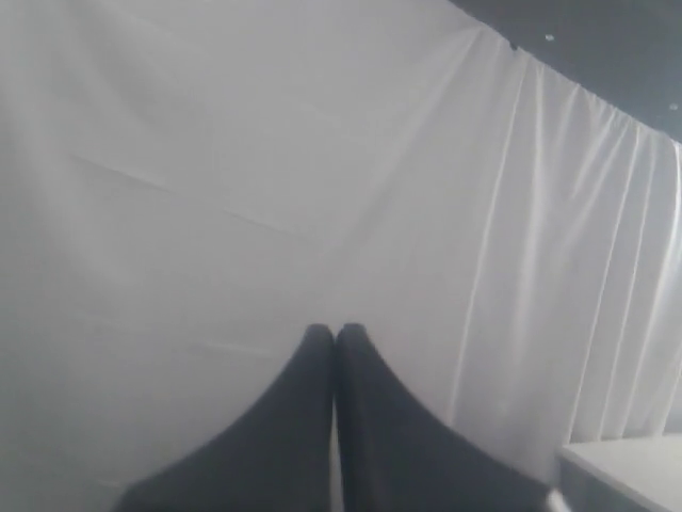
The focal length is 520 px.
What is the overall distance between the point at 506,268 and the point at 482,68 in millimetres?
487

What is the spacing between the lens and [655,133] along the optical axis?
1508mm

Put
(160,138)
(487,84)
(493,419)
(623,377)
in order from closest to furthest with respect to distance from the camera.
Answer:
(160,138) → (487,84) → (493,419) → (623,377)

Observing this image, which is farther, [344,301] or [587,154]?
[587,154]

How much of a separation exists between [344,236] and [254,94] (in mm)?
335

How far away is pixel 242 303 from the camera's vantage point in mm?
1002

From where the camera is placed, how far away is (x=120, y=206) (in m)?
0.88

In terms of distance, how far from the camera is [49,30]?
0.81 m

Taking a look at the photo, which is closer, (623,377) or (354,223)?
(354,223)

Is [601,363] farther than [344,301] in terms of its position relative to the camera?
Yes

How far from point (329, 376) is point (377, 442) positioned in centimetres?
2.6

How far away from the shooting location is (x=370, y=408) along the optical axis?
0.08m

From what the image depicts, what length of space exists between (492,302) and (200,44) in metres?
0.90

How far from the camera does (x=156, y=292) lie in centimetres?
92.3

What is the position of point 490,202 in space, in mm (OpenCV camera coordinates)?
(363, -73, 1261)

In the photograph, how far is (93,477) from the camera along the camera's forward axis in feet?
3.00

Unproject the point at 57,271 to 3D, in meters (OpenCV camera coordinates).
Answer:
(-0.451, 0.062, 0.846)

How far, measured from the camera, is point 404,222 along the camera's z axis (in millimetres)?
1156

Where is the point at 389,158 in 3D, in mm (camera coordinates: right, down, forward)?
(106, -157, 1109)

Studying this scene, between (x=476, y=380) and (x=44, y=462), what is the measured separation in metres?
0.95

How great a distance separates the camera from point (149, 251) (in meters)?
0.91

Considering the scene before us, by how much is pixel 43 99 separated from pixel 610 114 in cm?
132.1

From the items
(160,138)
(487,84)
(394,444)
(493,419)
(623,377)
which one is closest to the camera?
(394,444)
